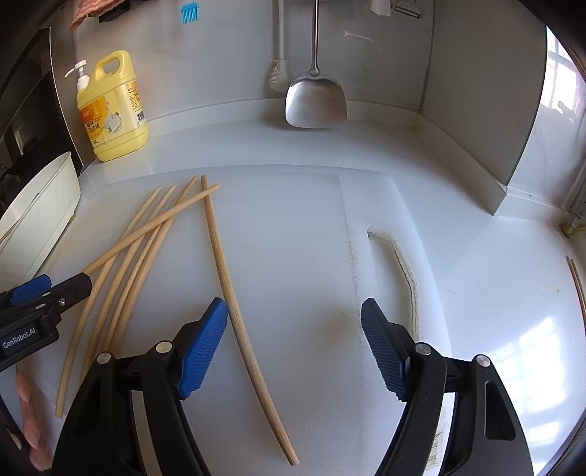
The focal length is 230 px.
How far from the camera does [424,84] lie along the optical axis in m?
0.296

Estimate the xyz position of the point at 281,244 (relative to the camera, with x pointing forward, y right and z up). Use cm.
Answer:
(15.5, -0.9, 0.3)

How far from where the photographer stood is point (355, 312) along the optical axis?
123 mm

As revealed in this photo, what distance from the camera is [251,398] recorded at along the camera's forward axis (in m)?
0.093

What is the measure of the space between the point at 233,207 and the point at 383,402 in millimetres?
174

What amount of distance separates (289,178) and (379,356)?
17.2cm

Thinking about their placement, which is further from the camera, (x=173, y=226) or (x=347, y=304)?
(x=173, y=226)

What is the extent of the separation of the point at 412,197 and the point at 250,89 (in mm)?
336

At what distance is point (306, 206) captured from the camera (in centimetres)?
18.0

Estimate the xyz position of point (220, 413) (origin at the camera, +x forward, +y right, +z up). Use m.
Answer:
(0.086, -0.037, -0.081)

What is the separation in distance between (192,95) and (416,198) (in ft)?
1.380

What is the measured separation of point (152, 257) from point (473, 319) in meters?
0.241

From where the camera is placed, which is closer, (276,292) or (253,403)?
(253,403)

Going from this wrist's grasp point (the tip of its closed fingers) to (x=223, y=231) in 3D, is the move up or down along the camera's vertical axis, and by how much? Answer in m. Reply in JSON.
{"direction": "up", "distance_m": 0.050}

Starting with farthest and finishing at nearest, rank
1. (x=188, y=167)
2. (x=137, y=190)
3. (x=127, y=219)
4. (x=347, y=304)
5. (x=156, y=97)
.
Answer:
(x=156, y=97) → (x=188, y=167) → (x=137, y=190) → (x=127, y=219) → (x=347, y=304)

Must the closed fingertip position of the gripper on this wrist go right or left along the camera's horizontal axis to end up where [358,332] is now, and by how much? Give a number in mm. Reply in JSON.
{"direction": "right", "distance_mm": 34}

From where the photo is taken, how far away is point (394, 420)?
0.083 m

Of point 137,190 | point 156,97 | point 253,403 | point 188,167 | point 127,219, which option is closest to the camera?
point 253,403

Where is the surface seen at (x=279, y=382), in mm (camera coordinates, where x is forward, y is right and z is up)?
(99, -7, -66)

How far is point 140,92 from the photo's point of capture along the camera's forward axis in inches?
11.39

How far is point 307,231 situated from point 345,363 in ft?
0.309

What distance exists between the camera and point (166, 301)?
12.5 centimetres

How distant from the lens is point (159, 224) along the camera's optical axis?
16.3 cm

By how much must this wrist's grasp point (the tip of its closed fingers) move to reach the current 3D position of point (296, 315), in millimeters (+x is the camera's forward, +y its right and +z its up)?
(-7, 0, 0)

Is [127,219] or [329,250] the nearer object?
[329,250]

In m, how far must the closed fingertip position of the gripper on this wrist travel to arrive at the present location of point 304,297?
0.010

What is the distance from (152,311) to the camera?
0.394ft
